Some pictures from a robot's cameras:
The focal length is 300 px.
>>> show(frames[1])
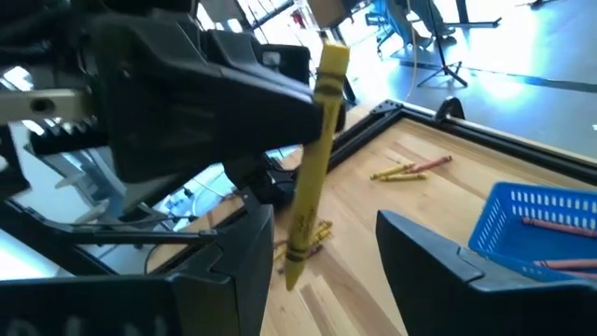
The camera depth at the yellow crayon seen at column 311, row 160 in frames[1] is 96 mm.
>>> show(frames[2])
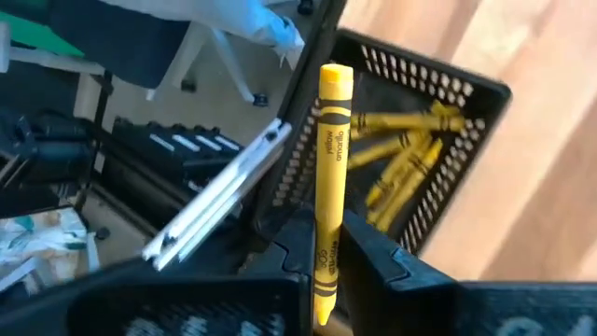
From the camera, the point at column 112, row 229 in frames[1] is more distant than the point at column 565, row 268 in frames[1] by 237 mm.
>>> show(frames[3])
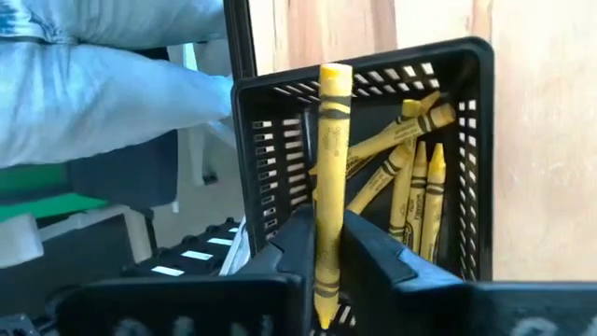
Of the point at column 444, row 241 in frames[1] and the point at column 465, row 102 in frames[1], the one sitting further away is the point at column 465, row 102 in frames[1].
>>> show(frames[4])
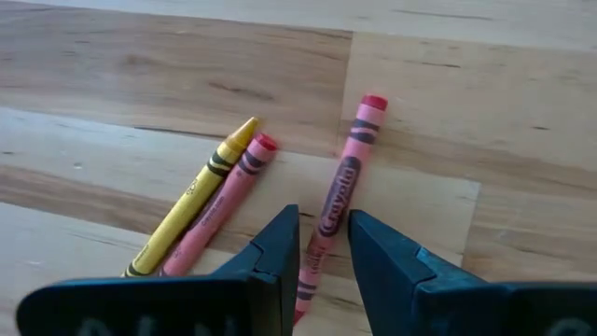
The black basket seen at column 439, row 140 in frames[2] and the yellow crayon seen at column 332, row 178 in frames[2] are 154 mm apart.
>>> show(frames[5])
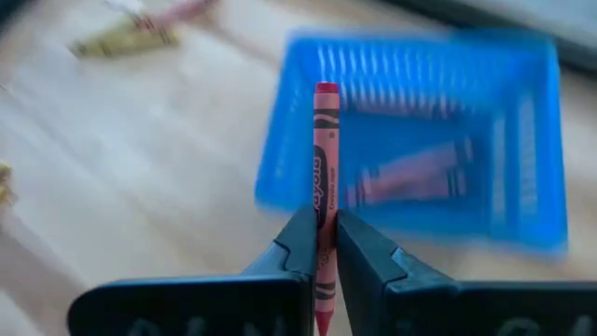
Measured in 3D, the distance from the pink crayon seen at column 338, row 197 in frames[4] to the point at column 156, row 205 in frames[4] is 75 mm.
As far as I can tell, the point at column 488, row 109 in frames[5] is 209 mm from the camera.
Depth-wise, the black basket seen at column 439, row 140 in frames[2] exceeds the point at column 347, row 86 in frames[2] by 130 mm.
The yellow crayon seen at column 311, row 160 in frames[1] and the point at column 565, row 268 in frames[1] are 391 mm apart.
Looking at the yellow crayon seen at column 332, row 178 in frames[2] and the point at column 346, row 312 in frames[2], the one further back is the point at column 346, row 312 in frames[2].
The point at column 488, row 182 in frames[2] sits 216 mm from the camera.
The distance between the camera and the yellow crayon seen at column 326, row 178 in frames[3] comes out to 87 mm.
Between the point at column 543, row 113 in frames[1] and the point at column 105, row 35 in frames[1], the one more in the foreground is the point at column 105, row 35 in frames[1].
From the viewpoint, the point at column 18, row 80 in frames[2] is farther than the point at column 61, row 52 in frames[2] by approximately 590 mm.
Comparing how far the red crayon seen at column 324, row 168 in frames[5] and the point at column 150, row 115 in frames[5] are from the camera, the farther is the point at column 150, row 115 in frames[5].
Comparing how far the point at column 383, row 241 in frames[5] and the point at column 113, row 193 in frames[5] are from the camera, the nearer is the point at column 383, row 241 in frames[5].
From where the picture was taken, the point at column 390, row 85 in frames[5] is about 215 mm away.
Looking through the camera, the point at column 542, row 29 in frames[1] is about 2312 mm away.
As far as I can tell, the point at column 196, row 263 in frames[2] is 224 mm from the camera.
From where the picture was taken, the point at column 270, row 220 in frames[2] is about 241 mm away.
